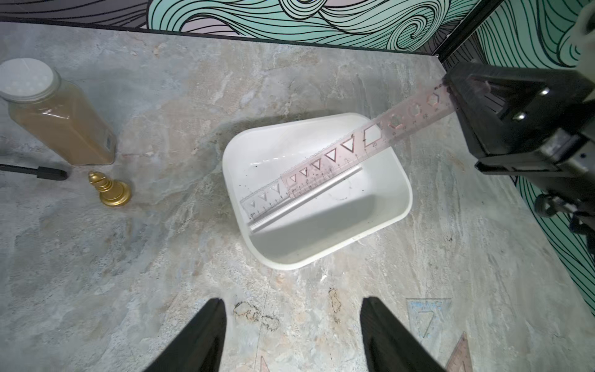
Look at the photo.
camera depth of pixel [427, 41] (millimetres) = 586
closer to camera (pixel [249, 322] vs pixel [463, 283]) = pixel [249, 322]
lens-to-pixel [486, 268] distance (millimetres) = 372
pixel [299, 313] distance from lens (millimetres) = 260
3D distance between pixel [249, 322] and pixel [471, 282] (millimetres) = 368
pixel [471, 282] distance from viewpoint (millimetres) = 352
pixel [212, 41] depth estimate (millimetres) = 382
direct distance pixel [427, 41]–pixel [299, 313] (millimetres) = 727
